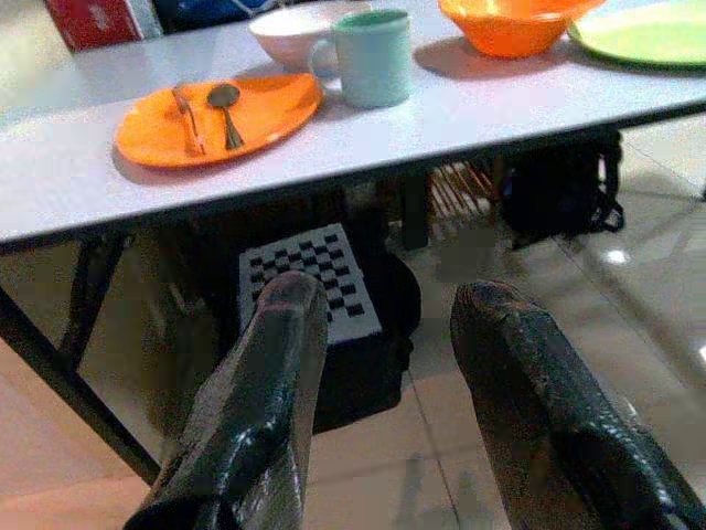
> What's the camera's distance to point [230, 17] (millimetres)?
931 mm
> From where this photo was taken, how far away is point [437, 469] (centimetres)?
84 cm
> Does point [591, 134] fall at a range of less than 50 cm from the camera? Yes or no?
yes
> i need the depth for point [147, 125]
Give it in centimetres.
48 cm
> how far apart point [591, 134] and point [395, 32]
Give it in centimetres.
20 cm
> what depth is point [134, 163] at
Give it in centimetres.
44 cm
